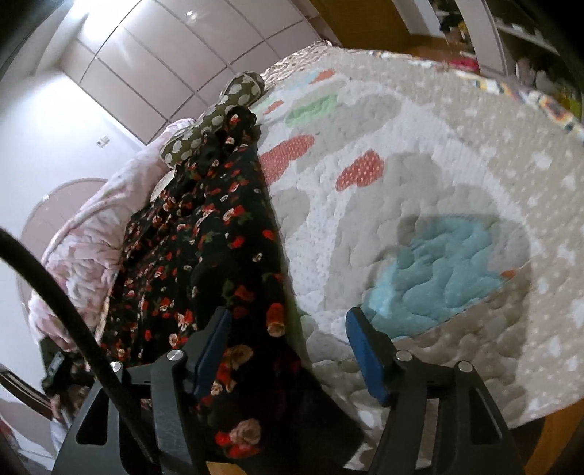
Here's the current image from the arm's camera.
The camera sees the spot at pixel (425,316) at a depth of 10 cm.
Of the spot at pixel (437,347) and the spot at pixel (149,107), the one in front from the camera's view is the spot at pixel (437,347).
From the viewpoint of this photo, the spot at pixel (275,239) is 18 cm away.
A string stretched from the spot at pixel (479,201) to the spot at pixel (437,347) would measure 9 cm.
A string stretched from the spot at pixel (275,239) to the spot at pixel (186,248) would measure 12 cm.
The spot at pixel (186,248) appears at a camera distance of 24 cm.
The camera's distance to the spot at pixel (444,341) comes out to 9 cm.
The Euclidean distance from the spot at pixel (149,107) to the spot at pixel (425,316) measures 251 cm.
